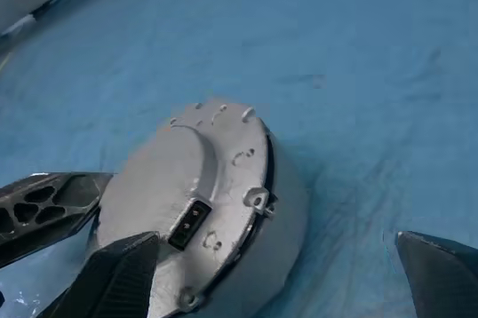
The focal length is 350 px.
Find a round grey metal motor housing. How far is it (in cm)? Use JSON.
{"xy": [212, 184], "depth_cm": 12.0}
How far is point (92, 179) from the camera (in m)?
0.165
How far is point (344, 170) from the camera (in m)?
0.150
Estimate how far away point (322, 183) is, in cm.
15.3
